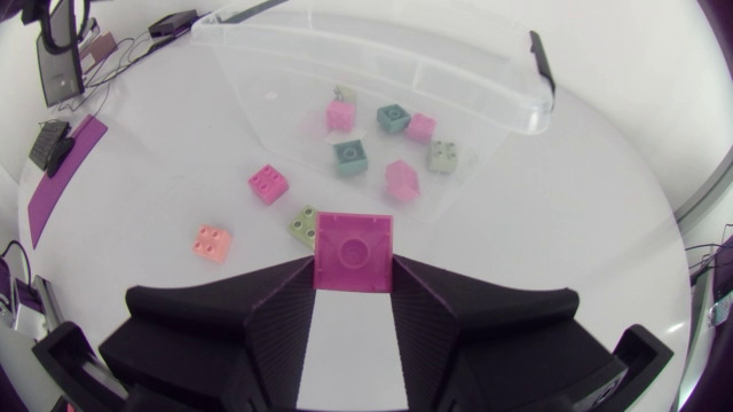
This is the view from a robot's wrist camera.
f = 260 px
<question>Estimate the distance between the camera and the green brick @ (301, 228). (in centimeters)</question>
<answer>23.2 centimetres</answer>
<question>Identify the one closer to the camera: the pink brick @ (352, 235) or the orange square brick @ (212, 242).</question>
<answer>the pink brick</answer>
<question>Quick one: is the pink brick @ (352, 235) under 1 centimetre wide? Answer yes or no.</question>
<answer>no</answer>
